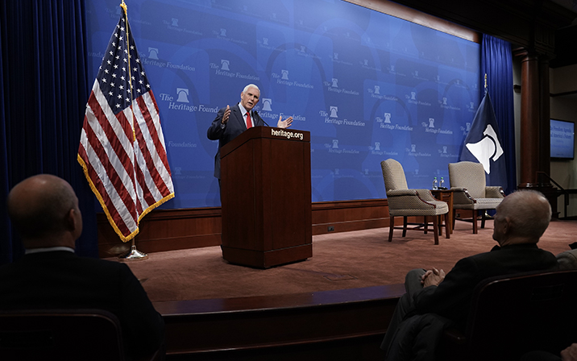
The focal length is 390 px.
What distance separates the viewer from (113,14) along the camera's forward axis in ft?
13.3

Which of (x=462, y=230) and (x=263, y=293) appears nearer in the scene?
(x=263, y=293)

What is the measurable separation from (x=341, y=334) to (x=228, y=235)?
5.20ft

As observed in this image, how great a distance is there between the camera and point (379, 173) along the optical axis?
6.11 meters

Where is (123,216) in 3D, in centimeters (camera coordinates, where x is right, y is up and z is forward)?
(-160, -35, 380)

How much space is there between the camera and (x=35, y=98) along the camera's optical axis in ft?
11.5

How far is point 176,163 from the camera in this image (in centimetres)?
440

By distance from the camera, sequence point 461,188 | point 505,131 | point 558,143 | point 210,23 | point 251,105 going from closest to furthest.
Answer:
1. point 251,105
2. point 210,23
3. point 461,188
4. point 505,131
5. point 558,143

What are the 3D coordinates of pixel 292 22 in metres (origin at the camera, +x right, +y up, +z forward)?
(0.05, 2.13, 5.25)

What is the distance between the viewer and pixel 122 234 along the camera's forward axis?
3.79 m

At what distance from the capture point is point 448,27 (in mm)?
6990

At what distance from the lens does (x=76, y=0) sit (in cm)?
380

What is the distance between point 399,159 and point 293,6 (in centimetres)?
287

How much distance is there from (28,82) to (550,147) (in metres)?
9.78

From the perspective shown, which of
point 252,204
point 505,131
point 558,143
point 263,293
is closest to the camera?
point 263,293

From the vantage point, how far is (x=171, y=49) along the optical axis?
437 centimetres

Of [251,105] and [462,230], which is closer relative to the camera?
[251,105]

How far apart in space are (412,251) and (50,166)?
3.58 metres

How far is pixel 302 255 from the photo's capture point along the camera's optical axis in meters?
3.40

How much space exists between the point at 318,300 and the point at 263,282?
64cm

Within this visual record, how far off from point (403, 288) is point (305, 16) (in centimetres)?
417

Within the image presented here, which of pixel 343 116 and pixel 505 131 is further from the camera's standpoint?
pixel 505 131

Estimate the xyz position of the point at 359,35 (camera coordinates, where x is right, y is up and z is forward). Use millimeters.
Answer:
(1089, 2206, 5897)
